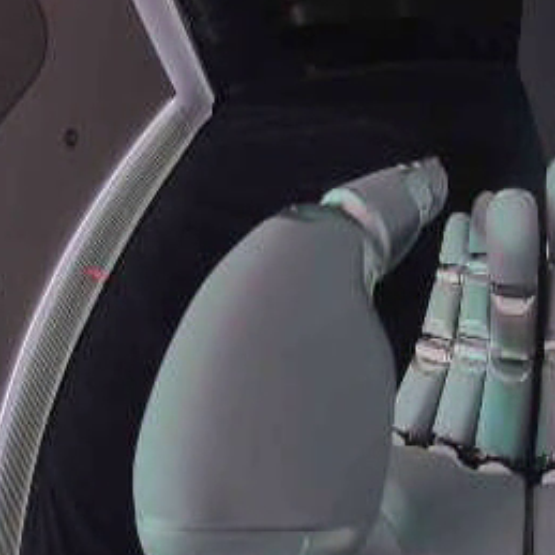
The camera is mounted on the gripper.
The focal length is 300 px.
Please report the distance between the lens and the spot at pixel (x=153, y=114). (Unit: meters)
about 1.342 m
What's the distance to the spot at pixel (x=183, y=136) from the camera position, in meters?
about 1.407 m
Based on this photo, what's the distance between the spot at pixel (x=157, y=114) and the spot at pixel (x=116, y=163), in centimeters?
about 27.4 cm
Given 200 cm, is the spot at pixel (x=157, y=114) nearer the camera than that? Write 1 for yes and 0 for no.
1
